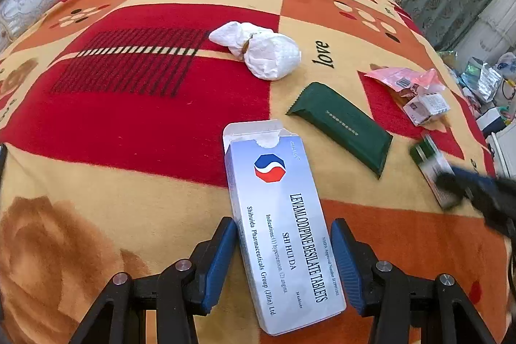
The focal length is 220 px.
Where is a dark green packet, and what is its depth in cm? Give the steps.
Position in the image: (343, 125)
Endpoints: (299, 94), (387, 156)
Apparent size = sqrt((387 - 299)**2 + (156 - 94)**2) = 108 px
Real size ~ 9.0 cm
Depth = focal length * real size / apparent size = 220 * 9.0 / 108 = 18.3 cm
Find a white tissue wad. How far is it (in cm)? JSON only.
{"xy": [266, 49], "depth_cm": 16.5}
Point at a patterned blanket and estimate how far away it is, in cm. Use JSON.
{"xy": [140, 122], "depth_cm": 13.5}
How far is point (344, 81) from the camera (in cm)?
21.7
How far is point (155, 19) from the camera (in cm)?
19.7
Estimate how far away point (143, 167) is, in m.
0.122
